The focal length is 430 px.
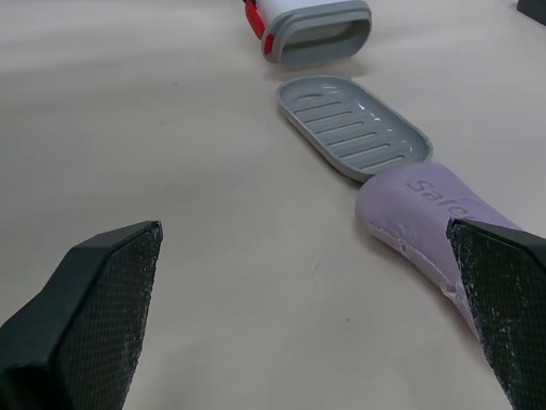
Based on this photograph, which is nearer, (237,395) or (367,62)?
(237,395)

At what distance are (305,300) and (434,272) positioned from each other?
0.155 ft

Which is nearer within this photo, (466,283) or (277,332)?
(466,283)

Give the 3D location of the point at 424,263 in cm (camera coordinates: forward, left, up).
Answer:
(15.6, -5.6, -2.2)

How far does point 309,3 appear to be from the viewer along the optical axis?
0.262m

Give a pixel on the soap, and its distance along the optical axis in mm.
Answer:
(439, 214), 163 mm

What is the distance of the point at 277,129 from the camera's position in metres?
0.241

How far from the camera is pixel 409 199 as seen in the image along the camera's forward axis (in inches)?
6.69

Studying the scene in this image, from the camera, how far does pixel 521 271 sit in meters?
0.075

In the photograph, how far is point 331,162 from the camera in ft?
0.714

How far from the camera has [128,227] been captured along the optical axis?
0.310ft

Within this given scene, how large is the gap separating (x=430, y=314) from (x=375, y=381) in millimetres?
37

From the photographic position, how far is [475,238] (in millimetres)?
93

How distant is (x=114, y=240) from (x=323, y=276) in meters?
0.100

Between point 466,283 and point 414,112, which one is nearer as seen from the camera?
point 466,283

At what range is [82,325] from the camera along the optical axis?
0.062 meters

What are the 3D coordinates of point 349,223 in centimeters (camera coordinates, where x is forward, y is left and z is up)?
(18.8, -3.4, -0.8)

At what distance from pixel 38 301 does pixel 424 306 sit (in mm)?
131
